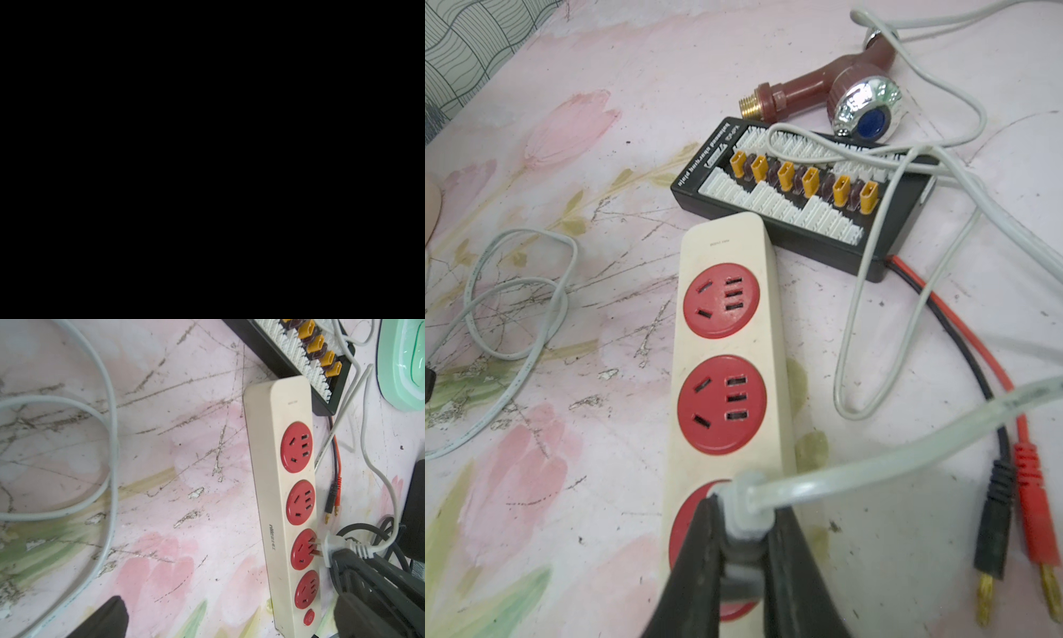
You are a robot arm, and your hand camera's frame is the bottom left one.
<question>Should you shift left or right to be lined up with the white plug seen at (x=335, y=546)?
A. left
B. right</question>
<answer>B</answer>
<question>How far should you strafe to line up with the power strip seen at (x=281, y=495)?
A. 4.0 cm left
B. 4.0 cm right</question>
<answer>B</answer>
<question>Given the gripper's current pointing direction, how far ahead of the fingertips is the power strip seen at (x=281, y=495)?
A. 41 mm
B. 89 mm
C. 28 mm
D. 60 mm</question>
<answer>B</answer>
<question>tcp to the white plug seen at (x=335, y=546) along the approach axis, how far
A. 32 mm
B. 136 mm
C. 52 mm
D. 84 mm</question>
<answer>D</answer>
